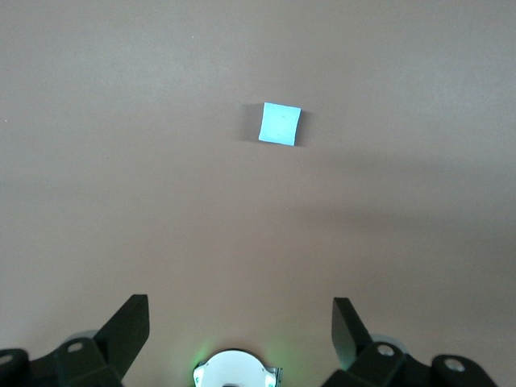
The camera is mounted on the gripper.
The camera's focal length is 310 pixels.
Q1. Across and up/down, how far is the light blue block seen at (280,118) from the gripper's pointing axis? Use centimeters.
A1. 4.2 cm right, 15.8 cm up

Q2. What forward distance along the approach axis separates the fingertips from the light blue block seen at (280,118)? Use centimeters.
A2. approx. 36.0 cm

